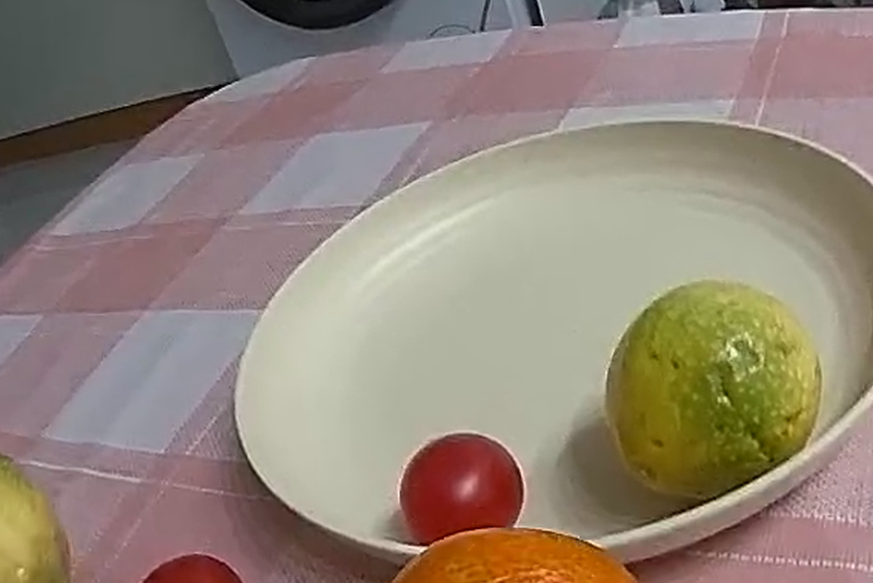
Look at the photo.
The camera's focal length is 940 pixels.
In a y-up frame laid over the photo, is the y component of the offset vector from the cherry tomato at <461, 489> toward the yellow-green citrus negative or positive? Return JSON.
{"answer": "positive"}
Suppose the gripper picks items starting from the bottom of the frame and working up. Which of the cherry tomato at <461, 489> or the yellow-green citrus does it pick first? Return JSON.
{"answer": "the cherry tomato"}
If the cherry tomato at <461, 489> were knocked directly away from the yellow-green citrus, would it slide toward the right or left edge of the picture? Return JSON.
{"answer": "left"}
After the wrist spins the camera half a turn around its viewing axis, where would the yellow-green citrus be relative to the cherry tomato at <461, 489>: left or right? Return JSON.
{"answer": "left"}
